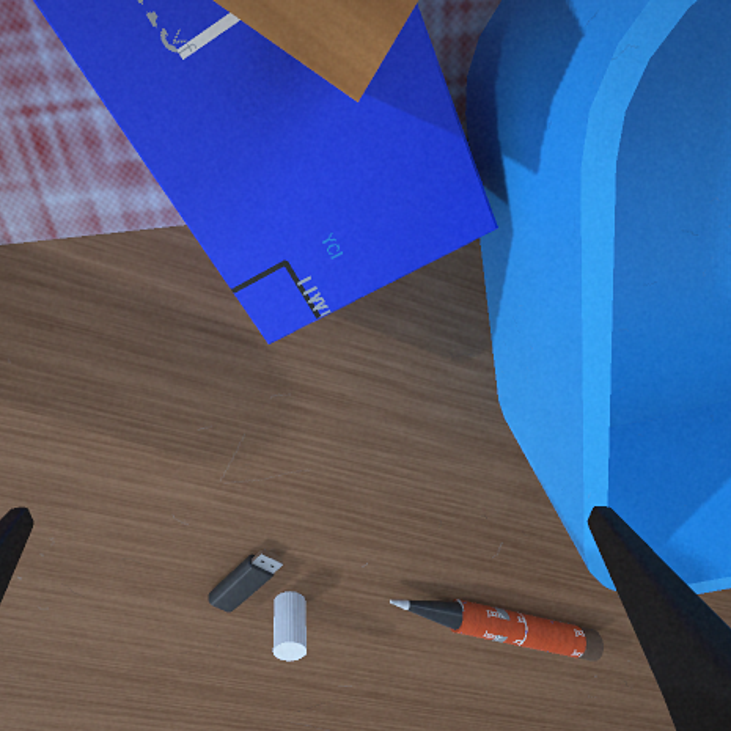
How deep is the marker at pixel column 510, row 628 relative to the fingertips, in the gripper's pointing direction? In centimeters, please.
9.8
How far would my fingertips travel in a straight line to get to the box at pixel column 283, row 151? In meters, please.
0.090
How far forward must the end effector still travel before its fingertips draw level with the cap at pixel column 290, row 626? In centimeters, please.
8.9
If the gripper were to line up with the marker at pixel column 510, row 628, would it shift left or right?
right
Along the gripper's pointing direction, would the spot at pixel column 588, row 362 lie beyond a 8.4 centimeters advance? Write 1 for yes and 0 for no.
0
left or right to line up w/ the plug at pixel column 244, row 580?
left
